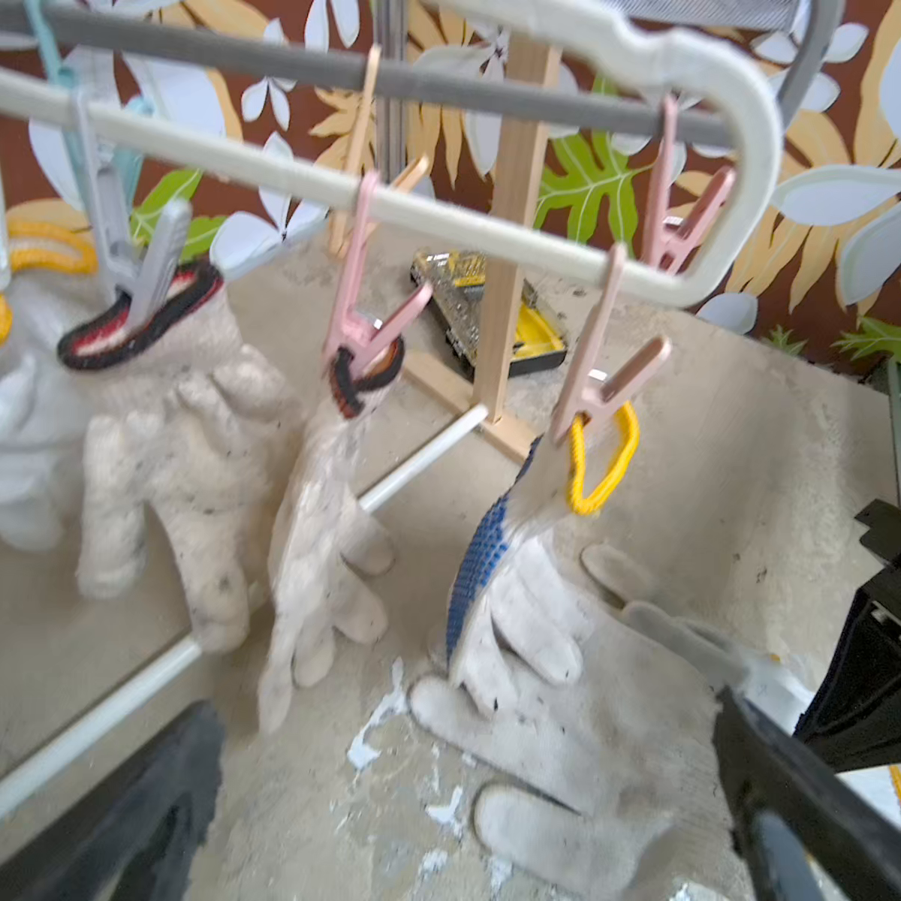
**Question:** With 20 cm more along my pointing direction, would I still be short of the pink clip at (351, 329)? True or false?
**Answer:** false

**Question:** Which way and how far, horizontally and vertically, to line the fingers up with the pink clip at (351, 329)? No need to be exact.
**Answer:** 5 cm to the left, 4 cm up

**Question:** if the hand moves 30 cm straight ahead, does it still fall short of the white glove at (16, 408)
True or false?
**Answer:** false

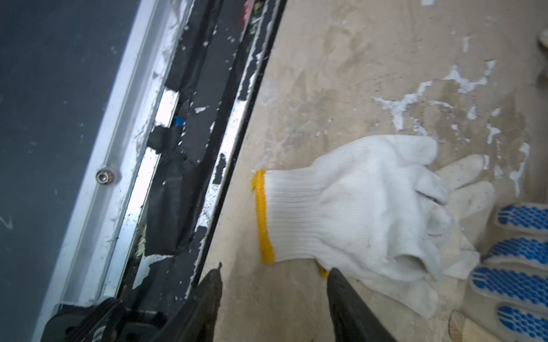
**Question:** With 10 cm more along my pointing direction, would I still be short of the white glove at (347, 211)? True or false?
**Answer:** false

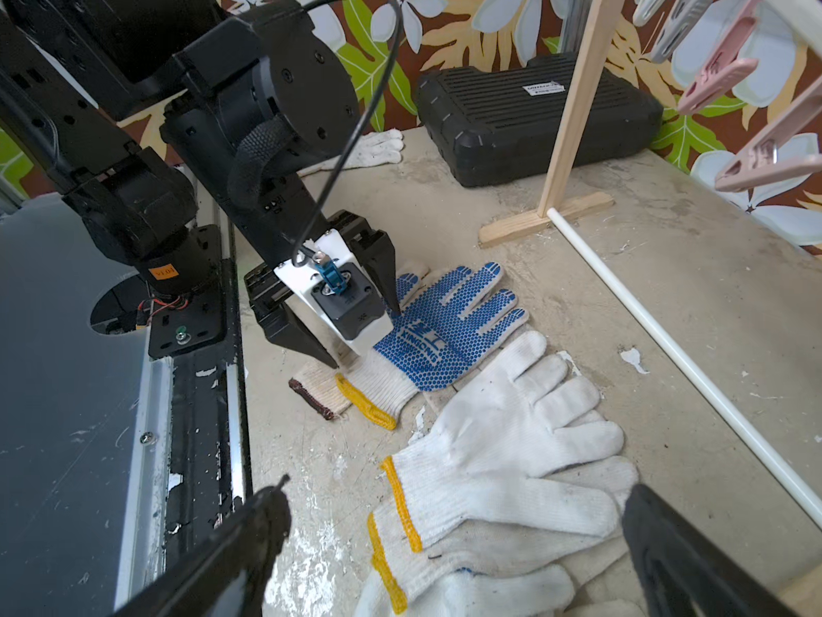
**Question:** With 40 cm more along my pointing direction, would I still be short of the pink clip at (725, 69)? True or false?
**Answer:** false

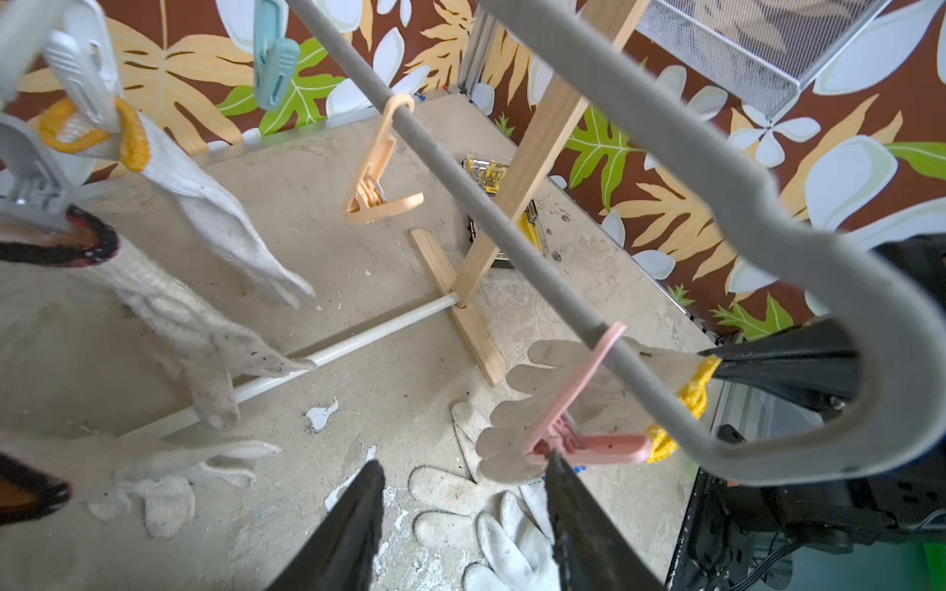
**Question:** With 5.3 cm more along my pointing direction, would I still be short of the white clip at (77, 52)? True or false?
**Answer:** true

